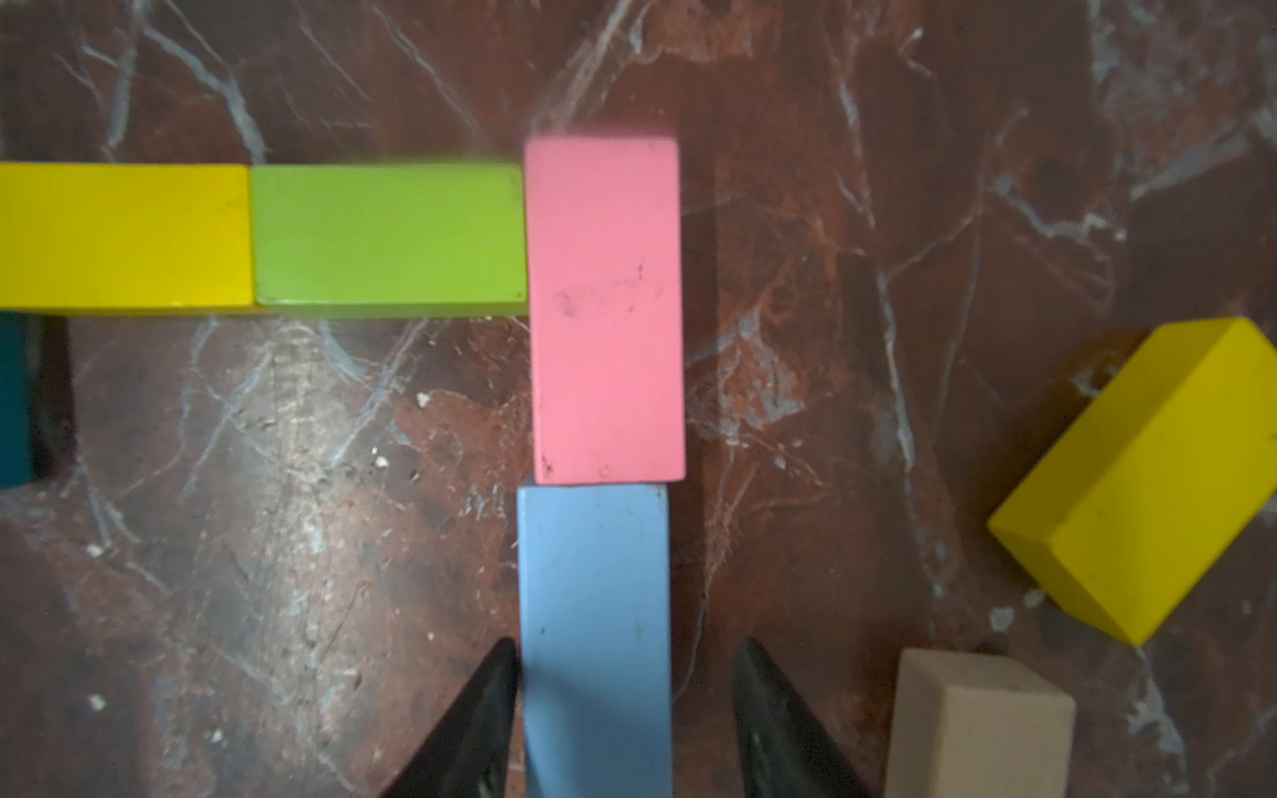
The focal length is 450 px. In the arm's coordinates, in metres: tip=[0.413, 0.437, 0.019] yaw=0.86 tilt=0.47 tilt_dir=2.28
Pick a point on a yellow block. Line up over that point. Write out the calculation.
Yellow block: pixel (130, 239)
Going straight down, the gripper lands at: (627, 656)
Gap right in the image ≈ -0.092 m
Gap up in the image ≈ 0.078 m
Image right, in the arm's axes = (cos(yaw), sin(yaw)) = (cos(0.86), sin(0.86)) = (0.652, 0.758)
Image up, in the arm's axes = (-sin(yaw), cos(yaw)) = (-0.758, 0.652)
Move = gap right × image right + gap up × image up = -0.092 × (0.652, 0.758) + 0.078 × (-0.758, 0.652) = (-0.119, -0.019) m
Target = tip + move = (0.413, 0.437) + (-0.119, -0.019) = (0.294, 0.418) m
Distance to move = √((-0.119)² + (-0.019)²) = 0.121 m
Lined up already (within 0.02 m)? 0.121 ≥ 0.02, so no
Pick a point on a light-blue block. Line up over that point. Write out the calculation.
Light-blue block: pixel (592, 533)
Going straight down, the gripper lands at: (627, 656)
Gap right in the image ≈ -0.008 m
Gap up in the image ≈ 0.028 m
Image right, in the arm's axes = (cos(yaw), sin(yaw)) = (cos(0.86), sin(0.86)) = (0.652, 0.758)
Image up, in the arm's axes = (-sin(yaw), cos(yaw)) = (-0.758, 0.652)
Move = gap right × image right + gap up × image up = -0.008 × (0.652, 0.758) + 0.028 × (-0.758, 0.652) = (-0.026, 0.012) m
Target = tip + move = (0.413, 0.437) + (-0.026, 0.012) = (0.387, 0.449) m
Distance to move = √((-0.026)² + 0.012²) = 0.029 m
Lined up already (within 0.02 m)? 0.029 ≥ 0.02, so no
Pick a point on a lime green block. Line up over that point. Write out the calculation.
Lime green block: pixel (388, 242)
Going straight down, the gripper lands at: (627, 656)
Gap right in the image ≈ -0.046 m
Gap up in the image ≈ 0.078 m
Image right, in the arm's axes = (cos(yaw), sin(yaw)) = (cos(0.86), sin(0.86)) = (0.652, 0.758)
Image up, in the arm's axes = (-sin(yaw), cos(yaw)) = (-0.758, 0.652)
Move = gap right × image right + gap up × image up = -0.046 × (0.652, 0.758) + 0.078 × (-0.758, 0.652) = (-0.089, 0.016) m
Target = tip + move = (0.413, 0.437) + (-0.089, 0.016) = (0.324, 0.453) m
Distance to move = √((-0.089)² + 0.016²) = 0.090 m
Lined up already (within 0.02 m)? 0.090 ≥ 0.02, so no
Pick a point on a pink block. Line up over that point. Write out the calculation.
Pink block: pixel (605, 275)
Going straight down, the gripper lands at: (627, 656)
Gap right in the image ≈ -0.006 m
Gap up in the image ≈ 0.073 m
Image right, in the arm's axes = (cos(yaw), sin(yaw)) = (cos(0.86), sin(0.86)) = (0.652, 0.758)
Image up, in the arm's axes = (-sin(yaw), cos(yaw)) = (-0.758, 0.652)
Move = gap right × image right + gap up × image up = -0.006 × (0.652, 0.758) + 0.073 × (-0.758, 0.652) = (-0.059, 0.043) m
Target = tip + move = (0.413, 0.437) + (-0.059, 0.043) = (0.354, 0.480) m
Distance to move = √((-0.059)² + 0.043²) = 0.073 m
Lined up already (within 0.02 m)? 0.073 ≥ 0.02, so no
